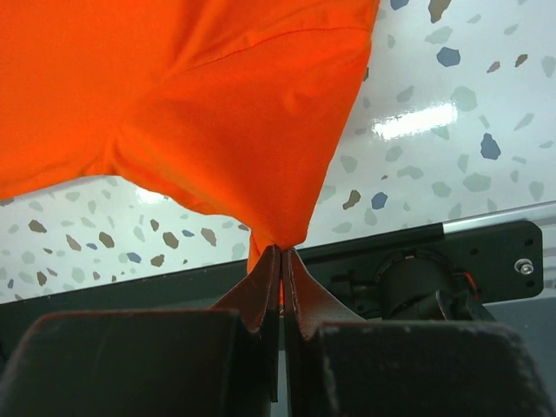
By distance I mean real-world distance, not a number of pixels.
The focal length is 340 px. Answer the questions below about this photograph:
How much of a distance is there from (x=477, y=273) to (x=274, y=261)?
0.237 m

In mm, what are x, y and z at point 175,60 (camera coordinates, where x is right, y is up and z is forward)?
(-80, 113, 250)

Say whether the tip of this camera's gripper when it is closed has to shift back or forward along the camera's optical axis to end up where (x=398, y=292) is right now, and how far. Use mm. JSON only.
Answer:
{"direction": "forward", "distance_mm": 106}

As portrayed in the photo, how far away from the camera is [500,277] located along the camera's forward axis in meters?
0.285

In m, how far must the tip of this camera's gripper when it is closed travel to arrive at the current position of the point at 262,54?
0.151

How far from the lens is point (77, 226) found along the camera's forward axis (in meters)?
0.342

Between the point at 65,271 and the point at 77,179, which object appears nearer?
the point at 77,179

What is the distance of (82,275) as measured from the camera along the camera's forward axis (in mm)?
369

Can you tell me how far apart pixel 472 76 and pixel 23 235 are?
442mm

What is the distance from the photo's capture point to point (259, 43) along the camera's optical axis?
0.237 m

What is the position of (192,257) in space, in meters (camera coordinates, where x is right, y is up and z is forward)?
(-0.091, -0.043, 0.336)

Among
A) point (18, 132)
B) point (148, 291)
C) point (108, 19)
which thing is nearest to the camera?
point (108, 19)

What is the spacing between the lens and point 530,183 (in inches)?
10.16

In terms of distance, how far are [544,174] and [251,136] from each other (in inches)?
8.65

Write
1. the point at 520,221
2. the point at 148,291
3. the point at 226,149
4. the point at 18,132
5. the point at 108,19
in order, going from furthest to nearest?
the point at 148,291 > the point at 18,132 > the point at 520,221 > the point at 108,19 > the point at 226,149

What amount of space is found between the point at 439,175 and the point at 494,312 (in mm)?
144

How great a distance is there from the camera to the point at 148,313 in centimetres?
3.4

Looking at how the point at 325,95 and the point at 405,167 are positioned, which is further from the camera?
the point at 405,167

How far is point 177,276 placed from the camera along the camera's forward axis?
1.136ft

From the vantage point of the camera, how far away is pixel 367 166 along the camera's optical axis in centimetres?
27.2

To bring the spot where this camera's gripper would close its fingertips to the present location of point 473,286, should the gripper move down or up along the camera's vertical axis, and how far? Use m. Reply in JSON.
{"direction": "down", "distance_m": 0.044}

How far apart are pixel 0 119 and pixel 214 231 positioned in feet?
0.673

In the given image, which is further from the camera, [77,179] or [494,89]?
[77,179]

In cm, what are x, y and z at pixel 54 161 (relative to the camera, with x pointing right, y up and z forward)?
(-20.2, 4.6, 29.6)

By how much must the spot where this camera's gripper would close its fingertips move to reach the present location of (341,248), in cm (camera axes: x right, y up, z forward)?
(5.2, -1.3, 15.5)

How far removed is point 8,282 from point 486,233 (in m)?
0.503

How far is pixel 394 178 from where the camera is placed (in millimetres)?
273
